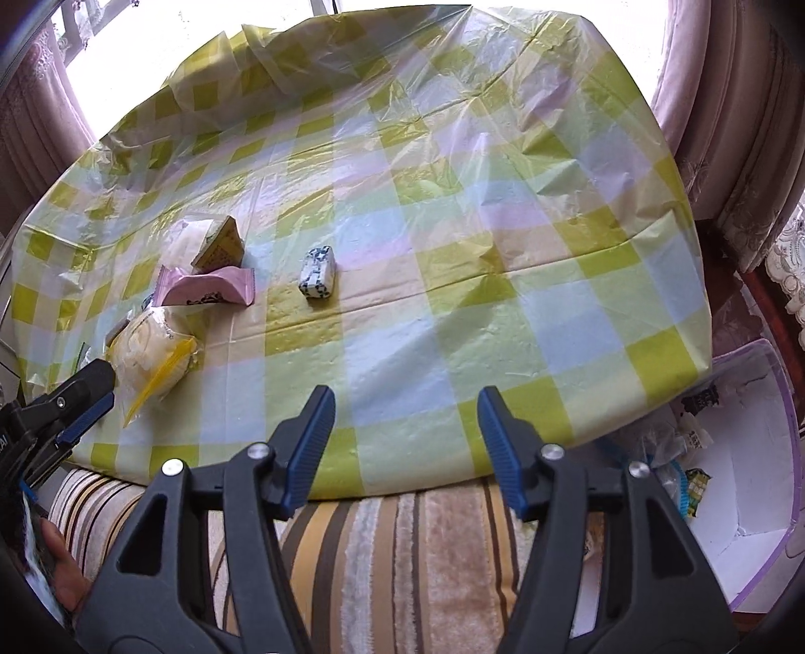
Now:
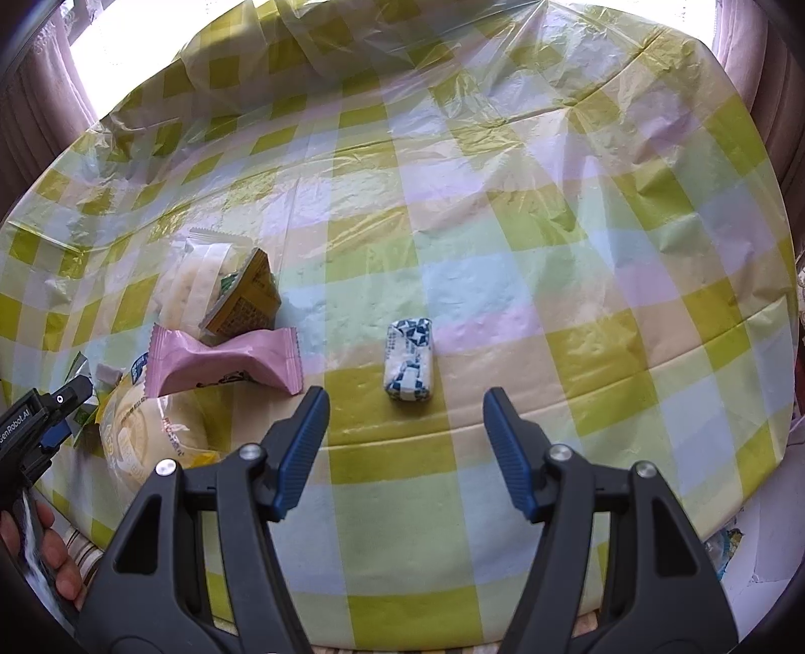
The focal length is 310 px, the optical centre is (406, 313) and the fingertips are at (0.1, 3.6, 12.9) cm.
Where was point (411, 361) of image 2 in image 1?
[316, 270]
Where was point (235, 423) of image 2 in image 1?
[210, 331]
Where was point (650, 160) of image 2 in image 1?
[534, 126]
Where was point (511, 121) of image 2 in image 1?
[425, 117]
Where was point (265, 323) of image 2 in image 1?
[233, 262]
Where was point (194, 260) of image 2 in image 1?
[188, 231]
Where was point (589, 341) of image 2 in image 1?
[449, 254]
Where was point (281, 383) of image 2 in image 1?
[241, 298]
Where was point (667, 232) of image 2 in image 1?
[544, 177]
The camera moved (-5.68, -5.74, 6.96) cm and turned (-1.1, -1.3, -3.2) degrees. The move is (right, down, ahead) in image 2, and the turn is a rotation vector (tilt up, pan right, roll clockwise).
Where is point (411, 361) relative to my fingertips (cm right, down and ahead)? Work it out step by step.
In image 1: (316, 270)
Lens distortion: small
With the camera's turn undone = (316, 270) rotated by (1.1, 1.3, 3.2) degrees = (326, 259)
Parallax in y = 259 - 361 = -102 px
Pixels from centre = 259 - 313 = -54 px
Depth = (focal length * move down - pixels from centre * move ahead) / parallax = (310 * (-5.74) - (-54) * 6.96) / (-102) = (-1779.4 - (-375.84)) / (-102) = -1403.56 / (-102) = 13.8 cm
Right of the camera = (x - centre x) * depth / focal length = (411 - 406) * 13.8 / 310 = 0.2 cm
Down from the camera = (y - centre y) * depth / focal length = (361 - 313) * 13.8 / 310 = 2.1 cm
Offset = (right, down, depth) - fingertips = (0.2, 2.1, 13.8) - (0.1, 3.6, 12.9) = (0.1, -1.5, 0.9) cm
If I closed now, would that point be between the fingertips? maybe
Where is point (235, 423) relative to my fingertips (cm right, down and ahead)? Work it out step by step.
In image 1: (210, 331)
Lens distortion: too large to triangulate
Depth by eye: about 13.8 cm
Right of the camera: about -9.1 cm
Down from the camera: about 5.8 cm
Offset = (right, down, depth) - fingertips = (-9.1, 5.8, 13.8) - (0.1, 3.6, 12.9) = (-9.2, 2.2, 0.9) cm
If I closed now, would that point be between the fingertips? no
